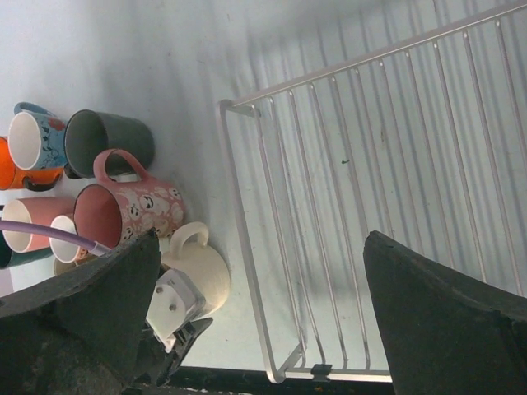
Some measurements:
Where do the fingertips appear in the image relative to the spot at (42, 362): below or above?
In the image, the fingertips are above the spot at (42, 362).

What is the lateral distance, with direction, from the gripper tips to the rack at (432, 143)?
Should be 17.3 cm right.

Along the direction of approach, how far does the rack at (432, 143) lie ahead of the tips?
Around 18.7 cm forward.

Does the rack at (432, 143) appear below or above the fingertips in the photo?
In the photo, the rack at (432, 143) is above the fingertips.

